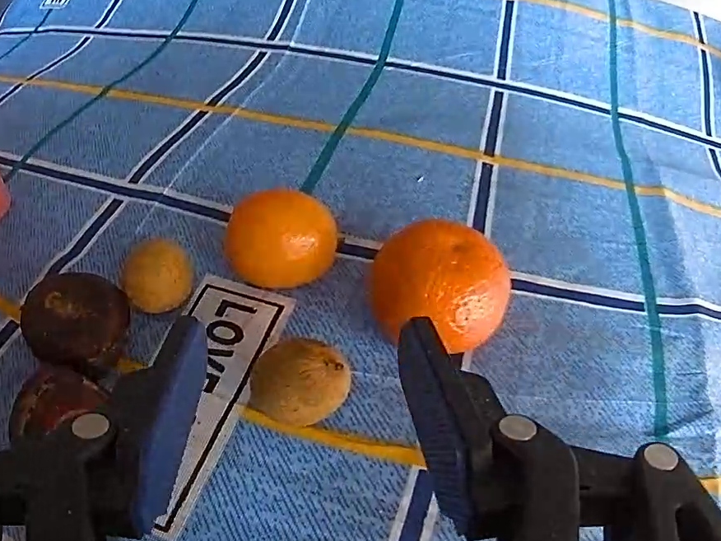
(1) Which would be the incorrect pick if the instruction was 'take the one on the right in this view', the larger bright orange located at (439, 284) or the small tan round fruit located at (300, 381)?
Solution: the small tan round fruit
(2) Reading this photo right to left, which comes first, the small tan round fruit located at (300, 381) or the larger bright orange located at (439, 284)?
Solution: the larger bright orange
